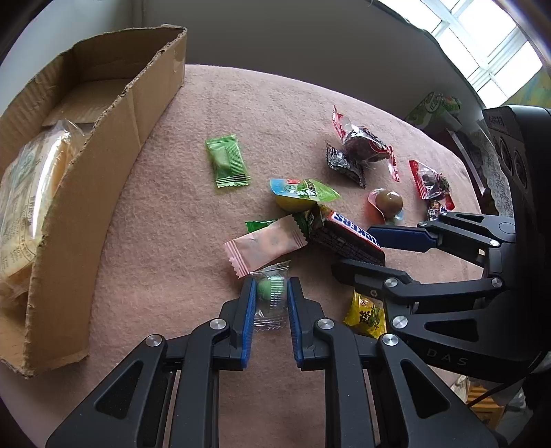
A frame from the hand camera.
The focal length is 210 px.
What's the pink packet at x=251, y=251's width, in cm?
2.0 centimeters

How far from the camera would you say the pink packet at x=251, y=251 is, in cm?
12.3 centimeters

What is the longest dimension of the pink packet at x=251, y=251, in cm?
4.7 centimeters

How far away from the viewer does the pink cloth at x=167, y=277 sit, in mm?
110 millimeters

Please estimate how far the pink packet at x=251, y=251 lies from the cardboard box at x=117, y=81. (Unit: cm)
23.0 centimeters

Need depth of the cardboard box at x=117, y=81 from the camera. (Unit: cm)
13.8 centimeters

